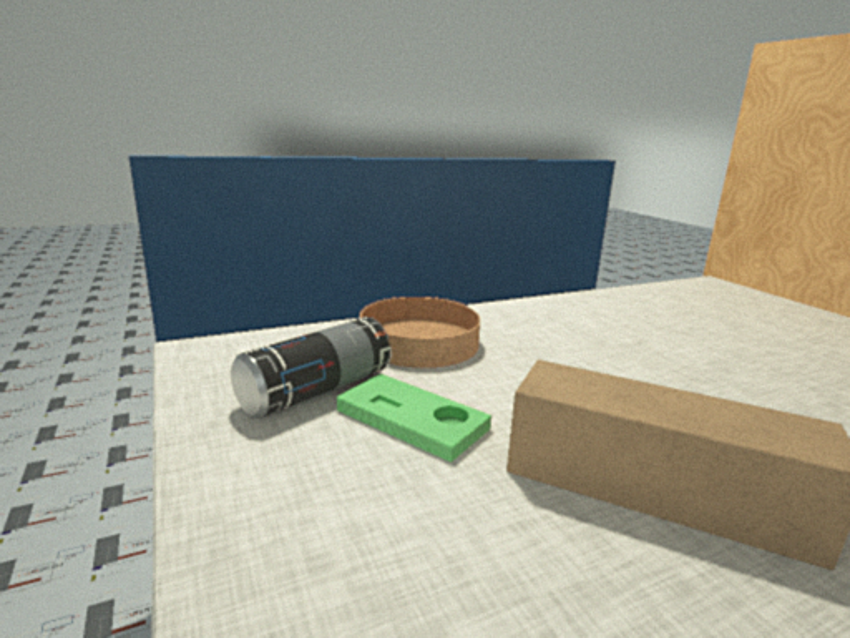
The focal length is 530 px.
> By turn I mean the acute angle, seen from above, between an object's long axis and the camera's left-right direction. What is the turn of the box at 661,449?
About 25°.
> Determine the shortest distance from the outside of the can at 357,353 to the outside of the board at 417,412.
About 8 millimeters.
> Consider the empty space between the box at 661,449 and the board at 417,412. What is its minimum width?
About 27 millimeters.
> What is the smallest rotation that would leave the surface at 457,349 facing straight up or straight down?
About 90°.
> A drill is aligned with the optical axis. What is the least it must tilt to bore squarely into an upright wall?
About 20°.
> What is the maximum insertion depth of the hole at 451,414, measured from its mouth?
About 10 millimeters.
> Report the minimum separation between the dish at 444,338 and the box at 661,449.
About 129 millimeters.
